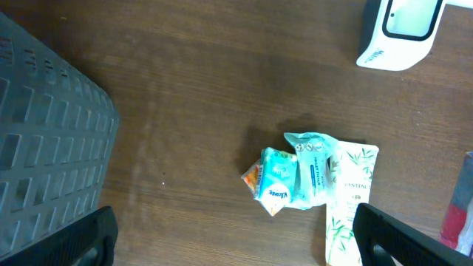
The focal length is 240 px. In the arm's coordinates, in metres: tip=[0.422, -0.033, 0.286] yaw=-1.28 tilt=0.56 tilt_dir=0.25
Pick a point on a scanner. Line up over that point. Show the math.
Scanner: at (400, 29)
Spot straight below the gripper: (231, 173)
Gap right in the image ≈ 0.241 m
Gap up in the image ≈ 0.210 m
Image right, in the arm's axes = (cos(yaw), sin(yaw)) = (cos(-1.28), sin(-1.28)) = (0.287, -0.958)
Image up, in the arm's axes = (-sin(yaw), cos(yaw)) = (0.958, 0.287)
Move = gap right × image right + gap up × image up = 0.241 × (0.287, -0.958) + 0.210 × (0.958, 0.287) = (0.270, -0.171) m
New position = tip + move = (0.422, -0.033) + (0.270, -0.171) = (0.692, -0.204) m
Distance to move = √(0.270² + (-0.171)²) = 0.320 m
Already lined up (within 0.02 m)? 0.320 ≥ 0.02, so no
